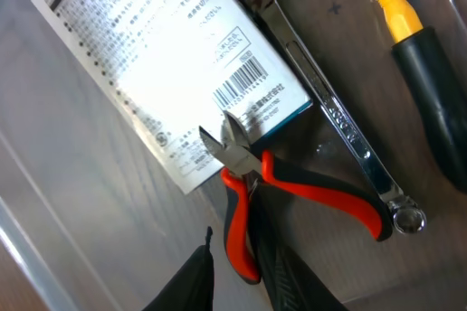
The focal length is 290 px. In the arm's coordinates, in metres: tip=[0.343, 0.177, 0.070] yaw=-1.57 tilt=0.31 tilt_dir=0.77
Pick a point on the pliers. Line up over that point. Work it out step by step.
Pliers: pixel (249, 171)
Spot straight below the gripper: (274, 192)
Gap right in the image ≈ -0.007 m
Gap up in the image ≈ 0.022 m
Image right, in the arm's axes = (cos(yaw), sin(yaw)) = (cos(-1.57), sin(-1.57)) = (0.001, -1.000)
Image up, in the arm's axes = (-sin(yaw), cos(yaw)) = (1.000, 0.001)
Move = gap right × image right + gap up × image up = -0.007 × (0.001, -1.000) + 0.022 × (1.000, 0.001) = (0.022, 0.007) m
Goal = tip + move = (0.343, 0.177) + (0.022, 0.007) = (0.365, 0.184) m
Distance to move = √(0.022² + 0.007²) = 0.023 m
Lined up before the move (within 0.02 m)? 0.023 ≥ 0.02, so no
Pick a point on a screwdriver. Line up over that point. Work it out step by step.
Screwdriver: pixel (458, 134)
Spot straight below the gripper: (274, 192)
Gap right in the image ≈ 0.082 m
Gap up in the image ≈ 0.040 m
Image right, in the arm's axes = (cos(yaw), sin(yaw)) = (cos(-1.57), sin(-1.57)) = (0.001, -1.000)
Image up, in the arm's axes = (-sin(yaw), cos(yaw)) = (1.000, 0.001)
Move = gap right × image right + gap up × image up = 0.082 × (0.001, -1.000) + 0.040 × (1.000, 0.001) = (0.040, -0.082) m
Goal = tip + move = (0.343, 0.177) + (0.040, -0.082) = (0.383, 0.095) m
Distance to move = √(0.040² + (-0.082)²) = 0.091 m
Lined up before the move (within 0.02 m)? 0.091 ≥ 0.02, so no
